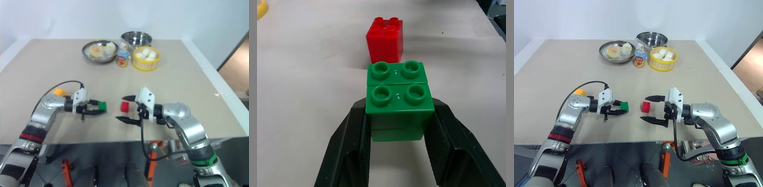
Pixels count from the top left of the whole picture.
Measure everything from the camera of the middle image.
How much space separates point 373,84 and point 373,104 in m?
0.01

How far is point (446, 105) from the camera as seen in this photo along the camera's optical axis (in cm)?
7.8

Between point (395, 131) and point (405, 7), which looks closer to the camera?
point (395, 131)

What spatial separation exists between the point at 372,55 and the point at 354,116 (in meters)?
0.10

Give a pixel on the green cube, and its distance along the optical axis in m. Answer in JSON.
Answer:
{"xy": [397, 98], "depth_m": 0.078}

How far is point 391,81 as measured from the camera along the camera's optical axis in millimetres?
85

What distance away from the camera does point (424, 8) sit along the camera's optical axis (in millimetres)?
235

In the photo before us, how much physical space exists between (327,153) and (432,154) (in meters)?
0.05

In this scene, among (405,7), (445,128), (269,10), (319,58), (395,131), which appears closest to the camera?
(445,128)

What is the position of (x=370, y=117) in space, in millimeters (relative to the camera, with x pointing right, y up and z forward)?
(-6, -12, 76)

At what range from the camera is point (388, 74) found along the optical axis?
86 mm

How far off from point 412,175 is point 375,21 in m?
0.14

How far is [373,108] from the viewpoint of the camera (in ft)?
0.24

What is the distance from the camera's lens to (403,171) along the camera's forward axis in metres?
0.09

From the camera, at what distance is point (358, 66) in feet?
0.56

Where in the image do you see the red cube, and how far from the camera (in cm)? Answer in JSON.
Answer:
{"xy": [386, 38], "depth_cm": 13.8}

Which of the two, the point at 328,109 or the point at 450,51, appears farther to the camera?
the point at 450,51

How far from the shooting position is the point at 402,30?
0.16m

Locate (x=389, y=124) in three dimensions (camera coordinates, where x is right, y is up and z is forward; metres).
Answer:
(0.004, -0.016, 0.081)
